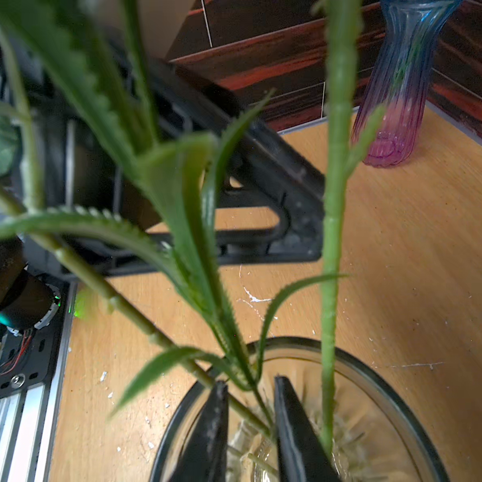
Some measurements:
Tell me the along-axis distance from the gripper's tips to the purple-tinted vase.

About 343 mm.

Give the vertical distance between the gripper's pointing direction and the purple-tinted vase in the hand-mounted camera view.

Up by 165 mm.

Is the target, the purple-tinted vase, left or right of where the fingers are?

Right.

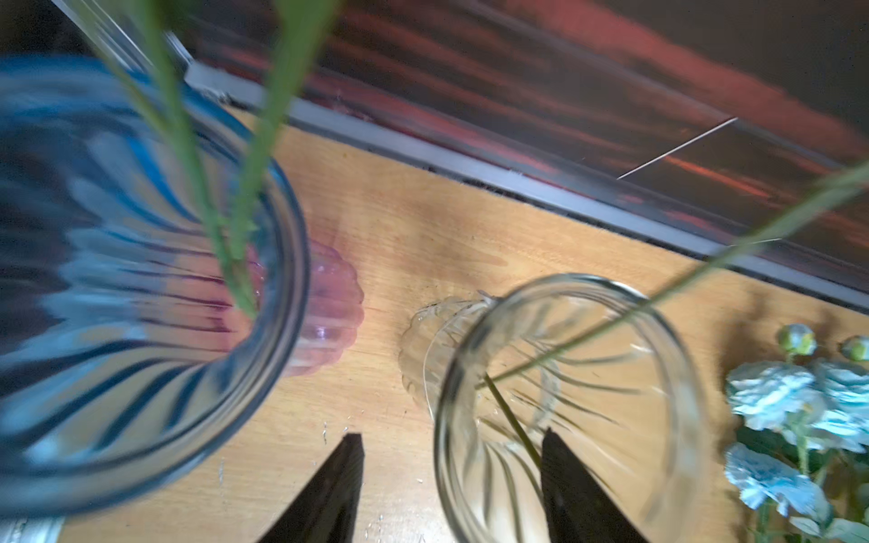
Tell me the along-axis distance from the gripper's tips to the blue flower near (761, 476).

About 136 mm.

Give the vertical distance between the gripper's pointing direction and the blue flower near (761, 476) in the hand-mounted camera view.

Down by 239 mm.

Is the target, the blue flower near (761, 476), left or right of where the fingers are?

Right.

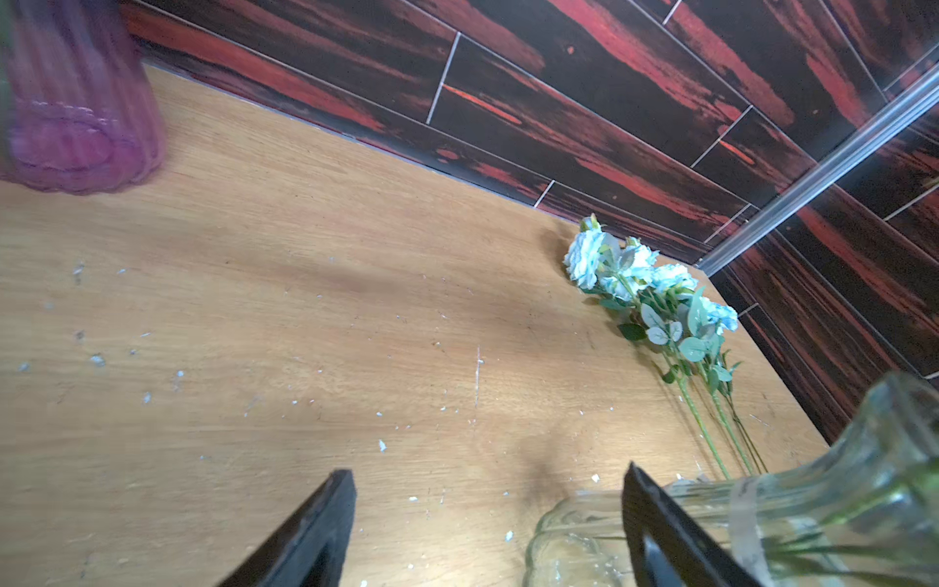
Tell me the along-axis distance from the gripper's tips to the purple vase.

About 179 mm.

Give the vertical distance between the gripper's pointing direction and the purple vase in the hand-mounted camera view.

Up by 91 mm.

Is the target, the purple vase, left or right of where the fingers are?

Left.

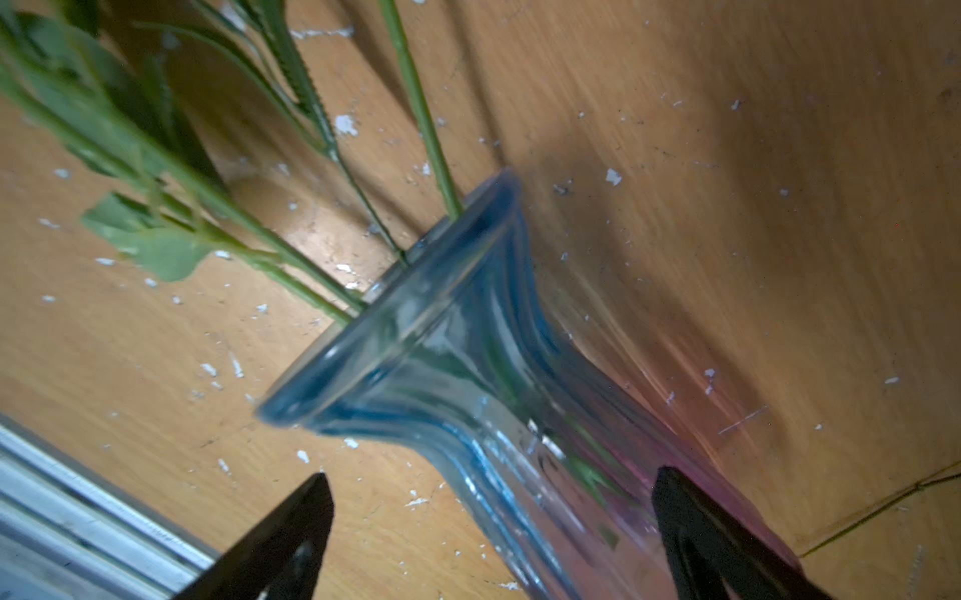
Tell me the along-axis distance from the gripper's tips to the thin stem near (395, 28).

About 95 mm.

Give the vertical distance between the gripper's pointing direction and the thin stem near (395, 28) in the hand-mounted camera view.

Up by 116 mm.

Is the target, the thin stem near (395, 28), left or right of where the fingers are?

Left.

